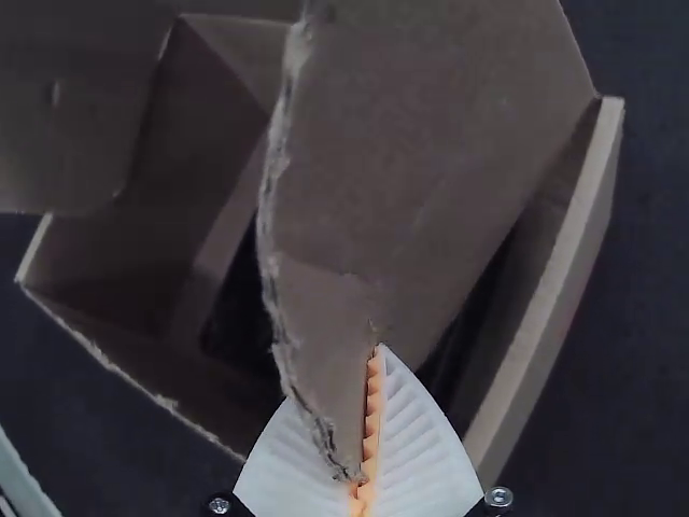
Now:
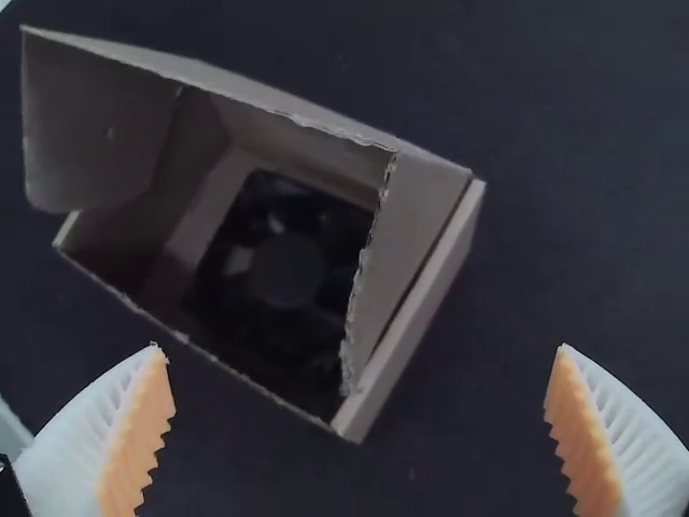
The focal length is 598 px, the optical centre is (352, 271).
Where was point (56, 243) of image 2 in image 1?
[19, 277]
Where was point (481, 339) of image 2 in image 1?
[639, 364]
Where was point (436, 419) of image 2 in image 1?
[578, 486]
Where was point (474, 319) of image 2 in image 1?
[628, 335]
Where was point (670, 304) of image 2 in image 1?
out of view
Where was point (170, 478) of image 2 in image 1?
out of view
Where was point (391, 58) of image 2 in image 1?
out of view
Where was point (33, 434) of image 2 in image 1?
[58, 502]
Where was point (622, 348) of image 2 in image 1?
out of view
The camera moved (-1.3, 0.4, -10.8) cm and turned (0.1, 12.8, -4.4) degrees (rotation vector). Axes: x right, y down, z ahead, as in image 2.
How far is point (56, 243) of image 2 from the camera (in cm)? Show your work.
Same point in image 1: (19, 277)
Lens distortion: too large to triangulate
Depth by eye ≈ 26.7 cm
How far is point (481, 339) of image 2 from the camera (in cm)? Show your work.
Same point in image 1: (639, 364)
Lens distortion: too large to triangulate
Depth by eye ≈ 32.4 cm
